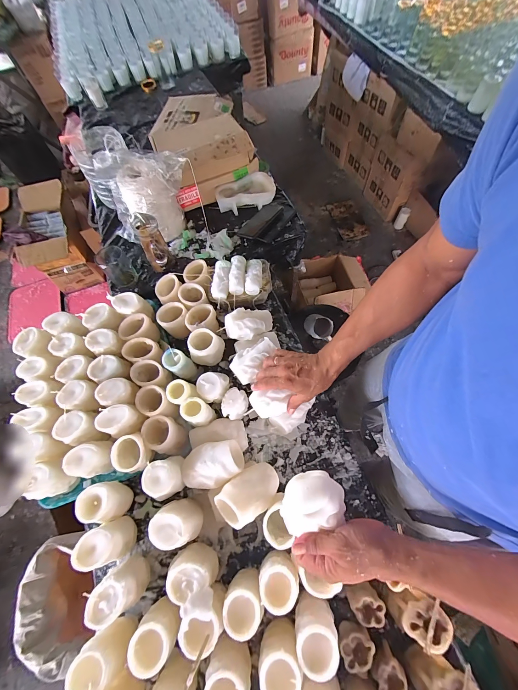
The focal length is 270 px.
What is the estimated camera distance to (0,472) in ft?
3.974

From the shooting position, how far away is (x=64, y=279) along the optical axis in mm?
1504

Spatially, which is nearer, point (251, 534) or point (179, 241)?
point (251, 534)

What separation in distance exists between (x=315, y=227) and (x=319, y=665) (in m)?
1.845

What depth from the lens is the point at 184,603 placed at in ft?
1.363

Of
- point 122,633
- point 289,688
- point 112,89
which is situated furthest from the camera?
point 112,89

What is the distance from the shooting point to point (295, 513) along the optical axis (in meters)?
0.350

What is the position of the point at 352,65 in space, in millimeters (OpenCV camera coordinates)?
(524, -1570, 1493)

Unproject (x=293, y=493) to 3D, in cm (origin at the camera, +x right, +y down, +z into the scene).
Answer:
(4.6, 20.0, 35.9)

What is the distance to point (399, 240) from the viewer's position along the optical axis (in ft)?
5.396

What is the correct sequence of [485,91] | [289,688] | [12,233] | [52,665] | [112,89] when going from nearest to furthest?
1. [289,688]
2. [52,665]
3. [485,91]
4. [112,89]
5. [12,233]

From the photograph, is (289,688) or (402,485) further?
(402,485)

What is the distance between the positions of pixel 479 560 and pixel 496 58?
1.709 m

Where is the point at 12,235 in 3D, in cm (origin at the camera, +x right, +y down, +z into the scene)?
(-120.3, -53.6, 129.7)

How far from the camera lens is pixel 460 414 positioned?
24.6 centimetres

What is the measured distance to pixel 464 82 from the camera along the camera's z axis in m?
1.080

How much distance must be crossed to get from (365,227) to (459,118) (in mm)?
663

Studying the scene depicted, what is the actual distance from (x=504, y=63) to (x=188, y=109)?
120.6 cm

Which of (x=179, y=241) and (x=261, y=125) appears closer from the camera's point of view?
(x=179, y=241)

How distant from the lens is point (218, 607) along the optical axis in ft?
1.429

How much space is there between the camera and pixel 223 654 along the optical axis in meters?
0.414

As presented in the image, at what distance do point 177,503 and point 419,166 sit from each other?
6.101 ft

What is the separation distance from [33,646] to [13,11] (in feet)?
9.904
